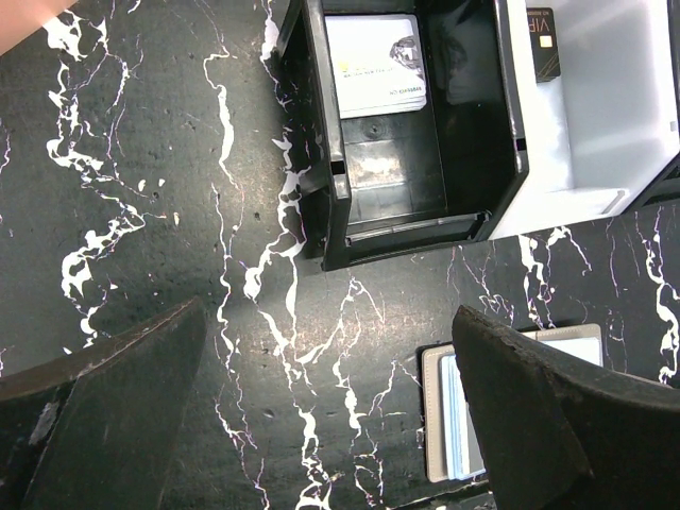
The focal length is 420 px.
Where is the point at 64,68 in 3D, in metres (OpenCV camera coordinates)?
(-0.159, -0.112, 0.244)

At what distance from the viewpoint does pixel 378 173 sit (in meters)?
0.30

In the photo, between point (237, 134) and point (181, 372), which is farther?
point (237, 134)

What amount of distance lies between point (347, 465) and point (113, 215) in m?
0.23

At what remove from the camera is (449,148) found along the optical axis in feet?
0.97

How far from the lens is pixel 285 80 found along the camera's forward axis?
0.915 ft

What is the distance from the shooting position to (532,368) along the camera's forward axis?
8.9 centimetres

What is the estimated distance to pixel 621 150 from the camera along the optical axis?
0.983ft

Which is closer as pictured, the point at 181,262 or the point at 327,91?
the point at 327,91

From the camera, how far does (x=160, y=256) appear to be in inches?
10.32

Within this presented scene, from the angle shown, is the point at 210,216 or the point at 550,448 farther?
the point at 210,216

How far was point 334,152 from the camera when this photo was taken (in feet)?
0.68

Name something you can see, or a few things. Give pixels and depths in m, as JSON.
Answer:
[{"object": "white card", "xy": [374, 64], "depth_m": 0.282}]

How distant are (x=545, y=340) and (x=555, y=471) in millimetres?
285

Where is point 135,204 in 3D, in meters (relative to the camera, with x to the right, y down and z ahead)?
(-0.122, -0.033, 0.257)

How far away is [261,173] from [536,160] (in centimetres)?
16.9

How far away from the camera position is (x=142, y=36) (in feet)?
0.84

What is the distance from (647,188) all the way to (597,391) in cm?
29.7
